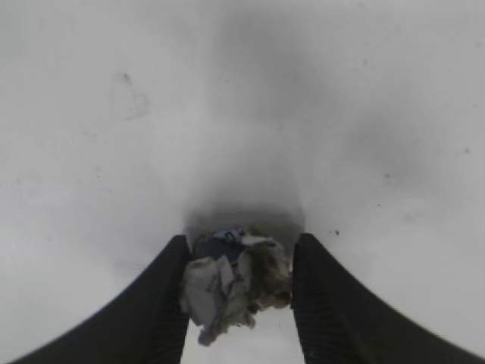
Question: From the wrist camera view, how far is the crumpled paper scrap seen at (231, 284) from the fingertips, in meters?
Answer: 0.019 meters

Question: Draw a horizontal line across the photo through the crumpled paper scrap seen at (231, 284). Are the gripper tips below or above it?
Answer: above

